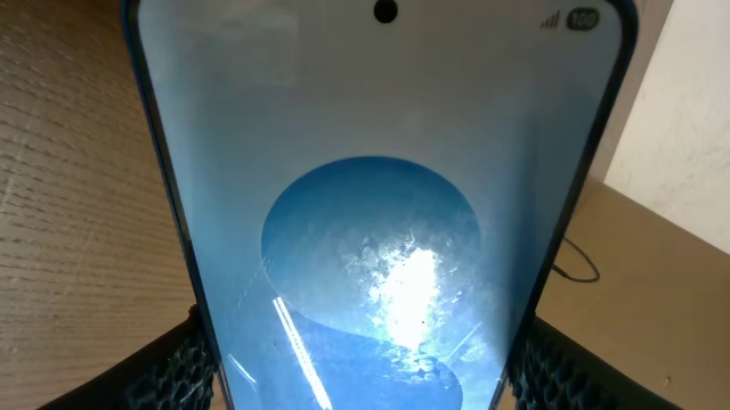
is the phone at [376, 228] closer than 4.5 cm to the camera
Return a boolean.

false

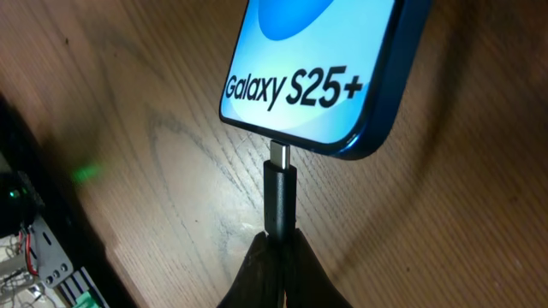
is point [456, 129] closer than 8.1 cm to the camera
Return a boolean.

false

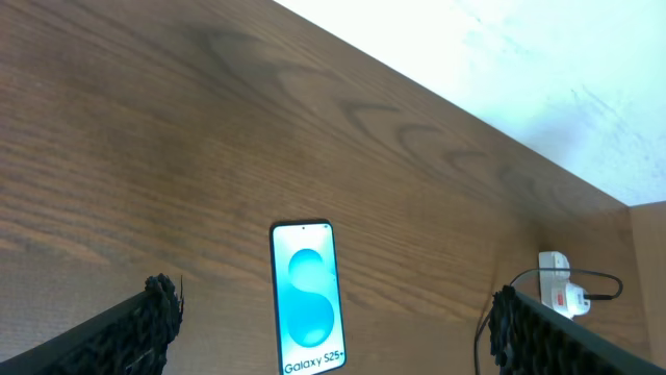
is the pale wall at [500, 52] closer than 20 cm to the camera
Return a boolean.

false

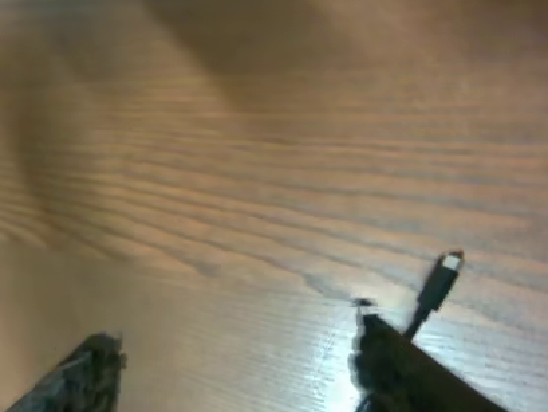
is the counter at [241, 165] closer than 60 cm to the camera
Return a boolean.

true

